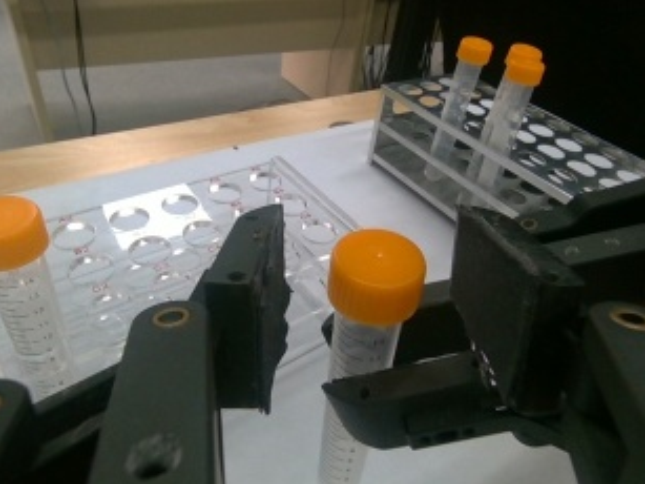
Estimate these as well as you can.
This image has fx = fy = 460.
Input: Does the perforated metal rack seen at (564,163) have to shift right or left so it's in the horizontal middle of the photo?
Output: Left
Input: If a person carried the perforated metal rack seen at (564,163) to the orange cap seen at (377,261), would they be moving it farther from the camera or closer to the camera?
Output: Closer
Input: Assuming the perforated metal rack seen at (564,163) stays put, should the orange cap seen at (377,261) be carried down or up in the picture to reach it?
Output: Up
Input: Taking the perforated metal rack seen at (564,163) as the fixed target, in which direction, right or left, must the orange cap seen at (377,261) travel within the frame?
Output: Right
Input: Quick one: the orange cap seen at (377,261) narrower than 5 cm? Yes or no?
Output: Yes
